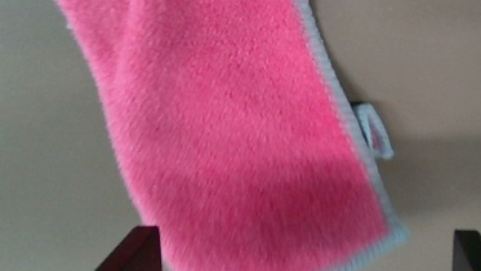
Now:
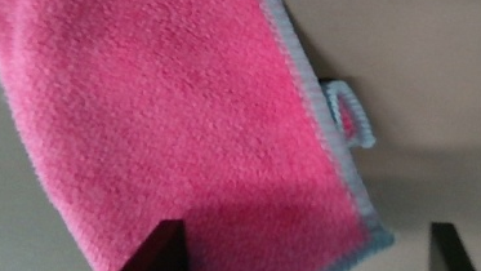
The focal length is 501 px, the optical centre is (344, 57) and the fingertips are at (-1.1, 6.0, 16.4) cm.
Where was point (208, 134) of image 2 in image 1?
[262, 146]
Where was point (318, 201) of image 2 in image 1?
[352, 199]
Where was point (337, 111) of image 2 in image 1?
[367, 129]
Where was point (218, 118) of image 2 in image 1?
[271, 133]
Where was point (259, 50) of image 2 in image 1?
[304, 80]
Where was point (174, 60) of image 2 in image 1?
[239, 85]
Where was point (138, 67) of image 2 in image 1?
[211, 91]
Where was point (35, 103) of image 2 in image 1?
[131, 116]
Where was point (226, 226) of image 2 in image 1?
[276, 218]
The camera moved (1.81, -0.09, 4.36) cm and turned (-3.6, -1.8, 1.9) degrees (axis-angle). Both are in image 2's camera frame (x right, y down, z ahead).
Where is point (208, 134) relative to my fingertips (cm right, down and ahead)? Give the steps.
Same point in image 1: (262, 146)
Lens distortion: small
Corrected for the turn = (262, 146) rotated by (3.6, 1.8, -1.9) degrees = (281, 116)
Disparity in x = 281 - 208 = 73 px
Pixels from centre = 281 - 344 = -63 px
Depth = (focal length * move right - pixels from centre * move ahead) / disparity = (501 * 1.81 - (-63) * 4.36) / 73 = (906.81 - (-274.68)) / 73 = 1181.49 / 73 = 16.2 cm
Right of the camera = (x - centre x) * depth / focal length = (208 - 344) * 16.2 / 501 = -4.4 cm
Down from the camera = (y - centre y) * depth / focal length = (134 - 57) * 16.2 / 501 = 2.5 cm
Offset = (right, down, depth) - fingertips = (-4.4, 2.5, 16.2) - (-1.1, 6.0, 16.4) = (-3.3, -3.5, -0.2) cm
Between the fingers? no
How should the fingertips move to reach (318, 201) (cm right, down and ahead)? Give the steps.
Same point in image 1: (352, 199)
Lens distortion: small
Corrected for the turn = (352, 199) rotated by (3.6, 1.8, -1.9) degrees = (372, 165)
Disparity in x = 372 - 318 = 54 px
Pixels from centre = 372 - 344 = 28 px
Depth = (focal length * move right - pixels from centre * move ahead) / disparity = (501 * 1.81 - 28 * 4.36) / 54 = (906.81 - 122.08) / 54 = 784.73 / 54 = 14.5 cm
Right of the camera = (x - centre x) * depth / focal length = (318 - 344) * 14.5 / 501 = -0.8 cm
Down from the camera = (y - centre y) * depth / focal length = (201 - 57) * 14.5 / 501 = 4.2 cm
Offset = (right, down, depth) - fingertips = (-0.8, 4.2, 14.5) - (-1.1, 6.0, 16.4) = (0.3, -1.8, -1.9) cm
Between the fingers? no
